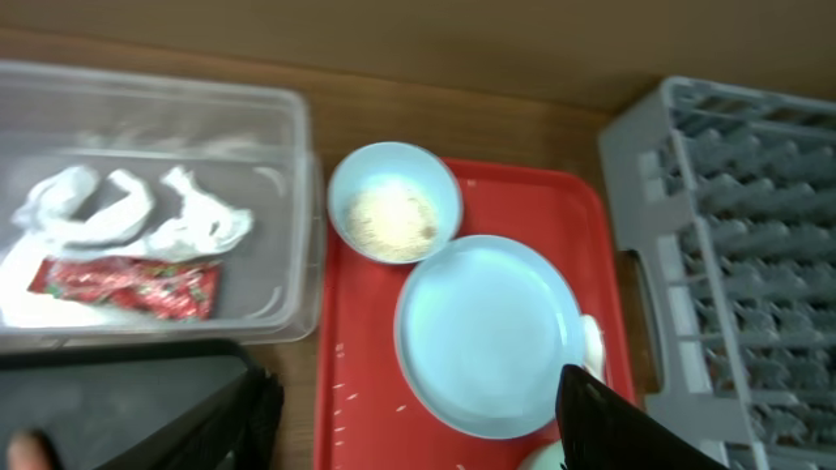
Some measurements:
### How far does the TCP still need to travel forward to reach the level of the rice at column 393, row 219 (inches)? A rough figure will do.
12

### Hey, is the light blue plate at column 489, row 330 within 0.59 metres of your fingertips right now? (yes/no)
yes

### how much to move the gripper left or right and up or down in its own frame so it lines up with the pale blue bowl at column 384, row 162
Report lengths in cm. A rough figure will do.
3 left / 5 down

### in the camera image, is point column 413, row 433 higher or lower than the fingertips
lower

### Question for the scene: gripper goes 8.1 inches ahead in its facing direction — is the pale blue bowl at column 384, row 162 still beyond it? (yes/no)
yes

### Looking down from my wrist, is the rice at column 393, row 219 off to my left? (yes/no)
yes

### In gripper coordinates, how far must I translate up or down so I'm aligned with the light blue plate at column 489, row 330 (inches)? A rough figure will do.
7 down

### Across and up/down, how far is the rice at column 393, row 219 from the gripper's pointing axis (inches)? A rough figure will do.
1 left / 4 down

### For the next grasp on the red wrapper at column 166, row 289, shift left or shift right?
left

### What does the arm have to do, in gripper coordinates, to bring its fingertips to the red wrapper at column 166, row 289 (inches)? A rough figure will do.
8 left / 5 down / 9 forward

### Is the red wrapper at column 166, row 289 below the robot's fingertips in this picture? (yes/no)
no

